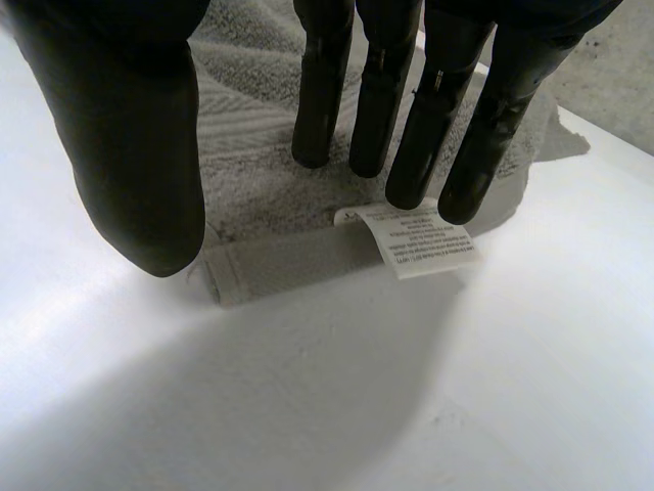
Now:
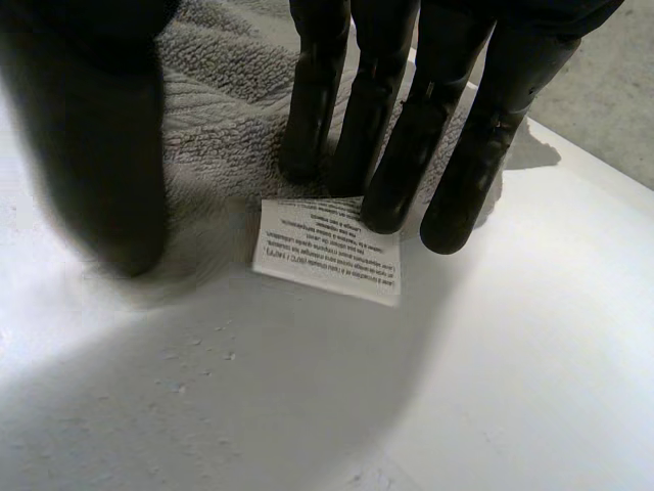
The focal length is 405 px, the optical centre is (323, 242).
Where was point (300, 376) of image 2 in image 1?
[385, 345]
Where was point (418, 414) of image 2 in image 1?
[477, 374]
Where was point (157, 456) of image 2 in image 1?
[295, 400]
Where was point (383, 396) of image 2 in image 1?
[449, 360]
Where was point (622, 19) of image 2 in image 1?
[653, 3]
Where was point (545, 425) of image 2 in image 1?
[581, 384]
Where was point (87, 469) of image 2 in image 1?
[251, 406]
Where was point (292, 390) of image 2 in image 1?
[381, 355]
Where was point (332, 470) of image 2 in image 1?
[417, 412]
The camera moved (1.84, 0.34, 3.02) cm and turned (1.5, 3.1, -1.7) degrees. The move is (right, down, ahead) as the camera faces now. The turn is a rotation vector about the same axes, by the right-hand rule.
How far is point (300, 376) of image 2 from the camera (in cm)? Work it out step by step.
In image 1: (385, 345)
Lens distortion: small
With the camera's turn undone = (385, 345) rotated by (-1.5, -3.1, 1.7) degrees = (360, 357)
Disparity in x = 360 - 300 = 60 px
Pixels from centre = 360 - 323 = 37 px
Depth = (focal length · move right - pixels from centre · move ahead) / disparity = (405 · 1.84 - 37 · 3.02) / 60 = (745.2 - 111.74) / 60 = 633.46 / 60 = 10.6 cm
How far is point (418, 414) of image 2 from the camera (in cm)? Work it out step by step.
In image 1: (477, 374)
Lens distortion: small
With the camera's turn undone = (477, 374) rotated by (-1.5, -3.1, 1.7) degrees = (450, 387)
Disparity in x = 450 - 418 = 32 px
Pixels from centre = 450 - 323 = 127 px
Depth = (focal length · move right - pixels from centre · move ahead) / disparity = (405 · 1.84 - 127 · 3.02) / 32 = (745.2 - 383.54) / 32 = 361.66 / 32 = 11.3 cm
